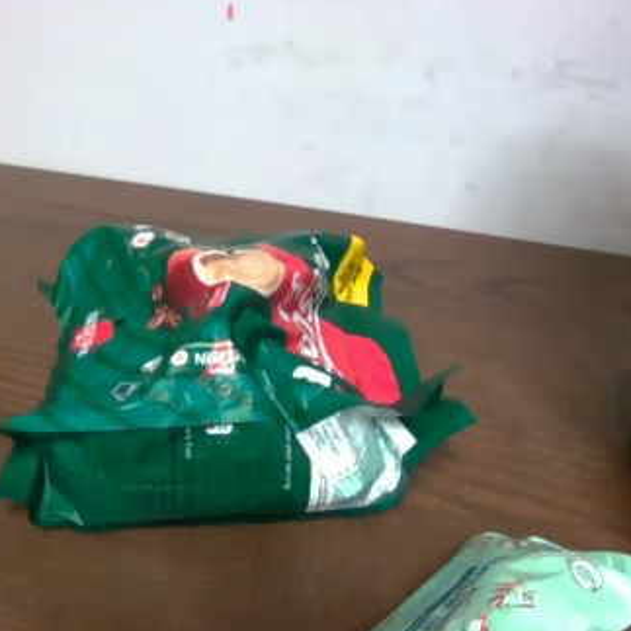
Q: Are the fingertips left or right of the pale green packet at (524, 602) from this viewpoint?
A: Left.
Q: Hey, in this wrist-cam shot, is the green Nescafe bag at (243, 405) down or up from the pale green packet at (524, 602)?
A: Up.
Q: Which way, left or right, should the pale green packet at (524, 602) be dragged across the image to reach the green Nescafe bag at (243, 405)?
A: Left.
